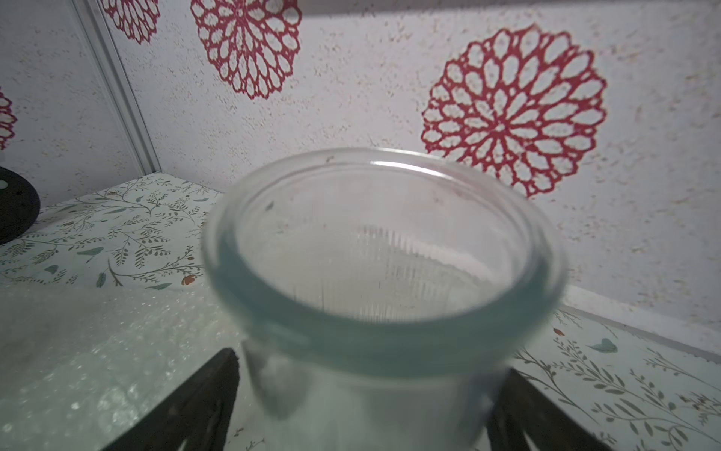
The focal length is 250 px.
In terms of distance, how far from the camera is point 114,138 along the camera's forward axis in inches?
22.62

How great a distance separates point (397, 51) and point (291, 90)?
0.549 ft

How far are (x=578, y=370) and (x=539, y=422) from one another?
0.767ft

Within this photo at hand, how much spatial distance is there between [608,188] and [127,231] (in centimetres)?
63.6

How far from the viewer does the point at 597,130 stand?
0.785 feet

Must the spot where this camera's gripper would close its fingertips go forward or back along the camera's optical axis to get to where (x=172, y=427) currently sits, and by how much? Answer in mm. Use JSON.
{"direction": "back", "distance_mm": 32}

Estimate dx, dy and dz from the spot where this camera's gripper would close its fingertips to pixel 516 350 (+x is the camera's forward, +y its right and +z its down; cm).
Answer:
(14.1, 14.9, 6.3)

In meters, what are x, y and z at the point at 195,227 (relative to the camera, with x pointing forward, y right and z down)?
(0.409, -0.264, 0.009)

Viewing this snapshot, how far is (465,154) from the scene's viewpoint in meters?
0.303

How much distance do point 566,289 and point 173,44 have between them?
691 millimetres

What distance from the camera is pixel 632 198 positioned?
249mm

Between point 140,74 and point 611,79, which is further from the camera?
point 140,74

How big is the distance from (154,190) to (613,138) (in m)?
0.716

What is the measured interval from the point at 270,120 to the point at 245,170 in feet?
0.412

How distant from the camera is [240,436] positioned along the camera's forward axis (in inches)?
7.25

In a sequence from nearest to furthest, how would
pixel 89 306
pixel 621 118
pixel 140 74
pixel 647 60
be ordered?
pixel 647 60, pixel 621 118, pixel 89 306, pixel 140 74

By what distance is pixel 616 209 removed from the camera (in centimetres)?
25.8

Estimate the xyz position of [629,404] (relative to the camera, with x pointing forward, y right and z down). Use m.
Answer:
(0.204, 0.221, 0.139)

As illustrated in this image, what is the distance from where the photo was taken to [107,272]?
324 mm

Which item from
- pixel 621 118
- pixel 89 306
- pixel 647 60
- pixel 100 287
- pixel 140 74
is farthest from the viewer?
pixel 140 74

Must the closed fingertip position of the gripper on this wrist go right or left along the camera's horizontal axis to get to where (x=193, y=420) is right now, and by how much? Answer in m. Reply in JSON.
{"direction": "left", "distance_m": 0.048}

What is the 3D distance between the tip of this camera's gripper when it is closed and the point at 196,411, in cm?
5.2

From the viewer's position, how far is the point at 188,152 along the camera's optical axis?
55.8 centimetres

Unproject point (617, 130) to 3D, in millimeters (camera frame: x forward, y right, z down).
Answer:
(233, 241, -78)

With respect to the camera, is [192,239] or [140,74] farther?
[140,74]

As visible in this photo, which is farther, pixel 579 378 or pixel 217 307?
pixel 217 307

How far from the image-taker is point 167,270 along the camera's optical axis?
0.328m
